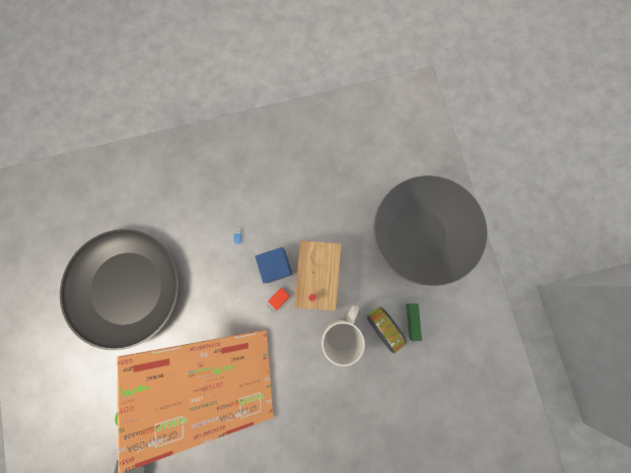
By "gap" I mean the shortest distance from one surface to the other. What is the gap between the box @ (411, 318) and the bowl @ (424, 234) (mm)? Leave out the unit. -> 49
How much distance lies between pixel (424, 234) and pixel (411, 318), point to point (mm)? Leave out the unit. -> 176
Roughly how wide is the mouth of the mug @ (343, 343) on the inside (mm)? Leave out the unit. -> 69
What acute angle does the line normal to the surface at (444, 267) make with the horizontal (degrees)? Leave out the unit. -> 37
